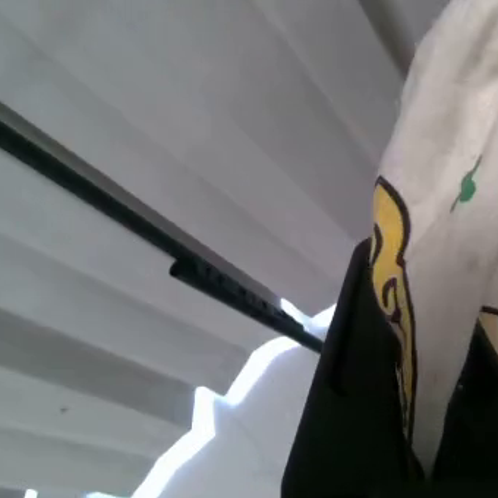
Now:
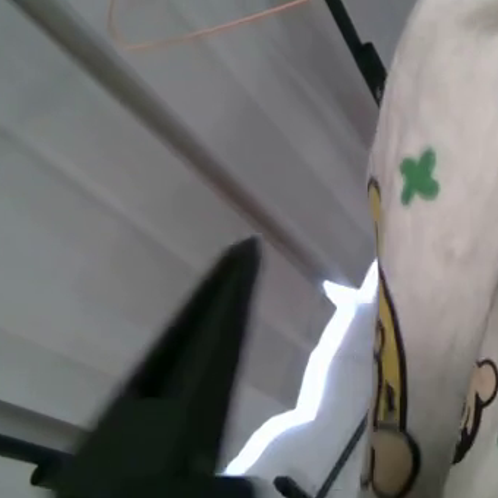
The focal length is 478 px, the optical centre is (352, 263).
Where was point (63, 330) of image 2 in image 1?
[201, 145]
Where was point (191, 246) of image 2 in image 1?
[333, 88]
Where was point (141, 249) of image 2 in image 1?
[286, 79]
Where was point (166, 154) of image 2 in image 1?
out of view
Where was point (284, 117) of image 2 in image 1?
out of view
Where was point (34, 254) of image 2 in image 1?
[188, 59]
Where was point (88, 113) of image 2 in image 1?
out of view
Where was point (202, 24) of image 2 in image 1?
out of view
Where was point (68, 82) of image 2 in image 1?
out of view
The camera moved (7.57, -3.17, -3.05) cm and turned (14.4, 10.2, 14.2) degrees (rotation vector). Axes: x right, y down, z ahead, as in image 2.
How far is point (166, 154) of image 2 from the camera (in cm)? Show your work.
Match in image 1: out of view, so can't triangulate
Depth by eye ~ 89.4 cm
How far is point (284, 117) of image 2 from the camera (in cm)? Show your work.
Match in image 1: out of view, so can't triangulate
Depth by eye ~ 103.4 cm
